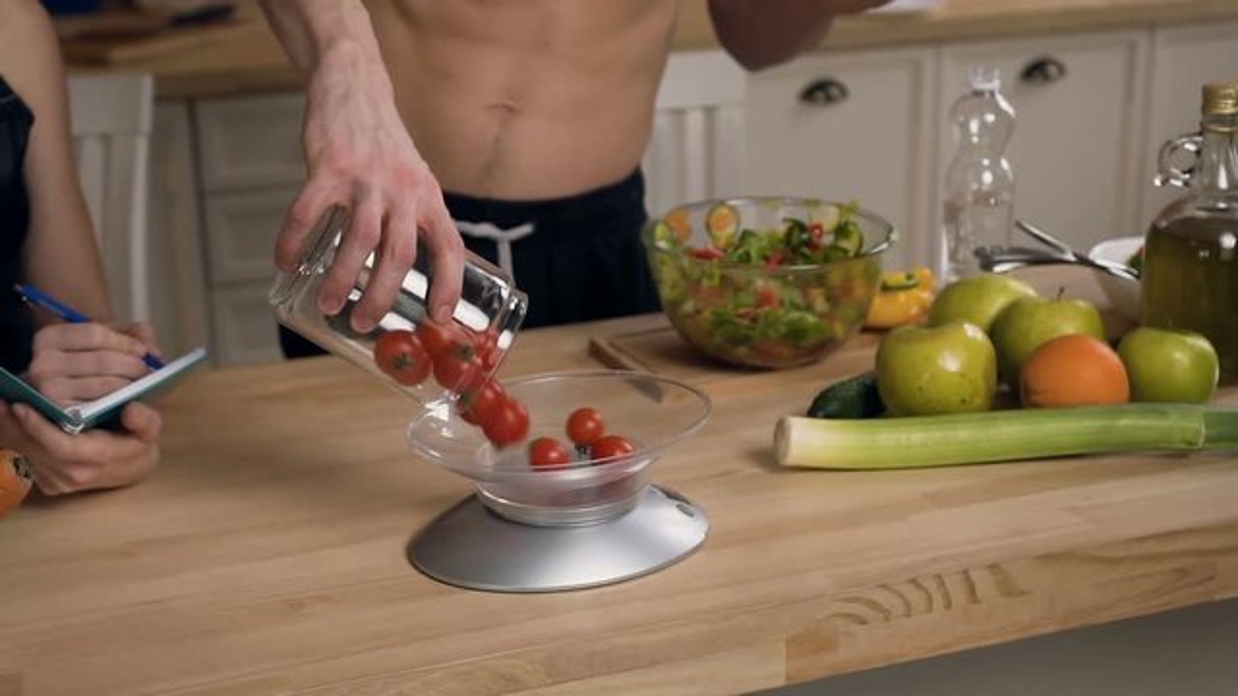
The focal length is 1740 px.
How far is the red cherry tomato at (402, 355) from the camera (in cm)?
107.8
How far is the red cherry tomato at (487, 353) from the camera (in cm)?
110.1
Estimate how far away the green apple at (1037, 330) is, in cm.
133.0
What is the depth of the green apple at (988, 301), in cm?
138.5
